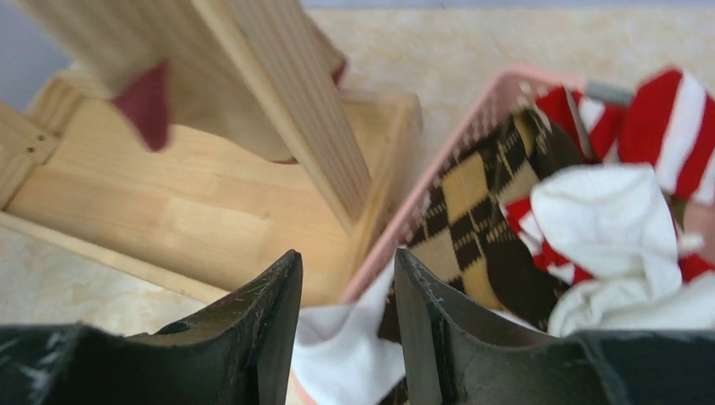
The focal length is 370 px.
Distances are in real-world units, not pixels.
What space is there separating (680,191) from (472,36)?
284 millimetres

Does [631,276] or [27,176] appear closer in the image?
[631,276]

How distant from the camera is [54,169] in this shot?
529 millimetres

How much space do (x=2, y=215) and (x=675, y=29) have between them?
0.777 metres

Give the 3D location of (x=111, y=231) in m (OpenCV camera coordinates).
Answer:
(-0.301, 0.035, 0.445)

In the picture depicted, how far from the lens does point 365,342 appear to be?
226mm

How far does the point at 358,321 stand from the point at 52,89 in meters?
0.606

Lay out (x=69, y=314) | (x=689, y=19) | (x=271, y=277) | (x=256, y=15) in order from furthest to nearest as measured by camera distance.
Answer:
(x=69, y=314) → (x=689, y=19) → (x=256, y=15) → (x=271, y=277)

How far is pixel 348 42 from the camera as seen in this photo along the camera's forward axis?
47.9 cm

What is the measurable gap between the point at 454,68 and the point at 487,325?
389mm

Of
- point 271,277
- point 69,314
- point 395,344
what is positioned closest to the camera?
point 271,277

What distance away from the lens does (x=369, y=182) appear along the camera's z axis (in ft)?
1.027

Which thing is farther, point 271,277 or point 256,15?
point 256,15

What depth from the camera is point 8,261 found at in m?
0.480

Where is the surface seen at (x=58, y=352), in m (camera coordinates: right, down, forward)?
(-0.026, 0.013, 0.031)

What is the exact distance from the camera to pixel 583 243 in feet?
0.638

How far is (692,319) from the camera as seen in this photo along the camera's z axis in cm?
17.4

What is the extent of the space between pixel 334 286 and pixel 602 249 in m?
0.216

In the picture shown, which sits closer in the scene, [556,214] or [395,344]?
[556,214]

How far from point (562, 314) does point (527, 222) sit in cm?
5.4

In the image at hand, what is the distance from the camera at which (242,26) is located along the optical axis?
0.150 metres

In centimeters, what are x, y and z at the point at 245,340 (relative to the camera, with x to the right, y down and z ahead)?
(-2.2, 2.7, 7.0)

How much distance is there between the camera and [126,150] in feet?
1.644
